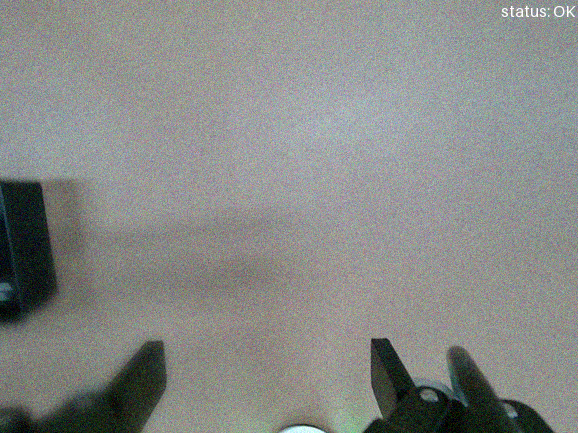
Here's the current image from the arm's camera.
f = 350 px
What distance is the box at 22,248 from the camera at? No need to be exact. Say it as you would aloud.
Twenty-three inches
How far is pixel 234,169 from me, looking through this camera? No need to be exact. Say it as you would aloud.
Twenty-five inches
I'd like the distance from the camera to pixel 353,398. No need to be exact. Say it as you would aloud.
Twenty-eight inches
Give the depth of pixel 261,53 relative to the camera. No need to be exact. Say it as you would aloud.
Twenty-four inches
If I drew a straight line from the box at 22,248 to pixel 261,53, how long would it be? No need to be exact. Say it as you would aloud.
Twenty inches
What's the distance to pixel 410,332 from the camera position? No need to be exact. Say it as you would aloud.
Twenty-seven inches
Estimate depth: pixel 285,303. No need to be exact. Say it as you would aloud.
Twenty-seven inches
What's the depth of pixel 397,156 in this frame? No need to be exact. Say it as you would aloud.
Twenty-five inches
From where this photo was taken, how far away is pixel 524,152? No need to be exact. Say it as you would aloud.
Twenty-five inches
